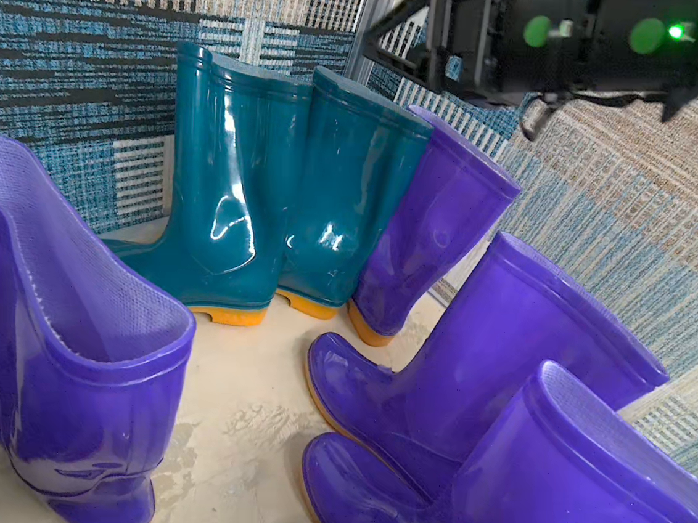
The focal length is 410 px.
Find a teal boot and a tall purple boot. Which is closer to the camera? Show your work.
Teal boot: pixel (365, 140), depth ≈ 46.6 cm
Tall purple boot: pixel (57, 353), depth ≈ 15.5 cm
Comparison: 15.5 < 46.6
Closer: tall purple boot
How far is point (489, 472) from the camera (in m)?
0.28
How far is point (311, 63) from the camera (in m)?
0.67
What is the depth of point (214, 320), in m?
0.52
